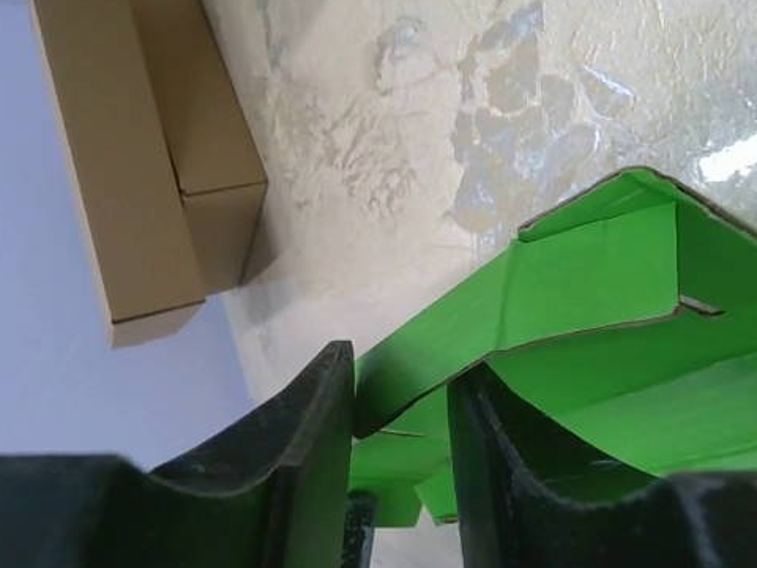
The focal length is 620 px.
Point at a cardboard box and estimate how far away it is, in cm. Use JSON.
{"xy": [216, 161], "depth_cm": 44.0}
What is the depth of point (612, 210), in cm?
9.9
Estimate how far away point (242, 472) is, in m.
0.073
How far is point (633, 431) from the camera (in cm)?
16.9
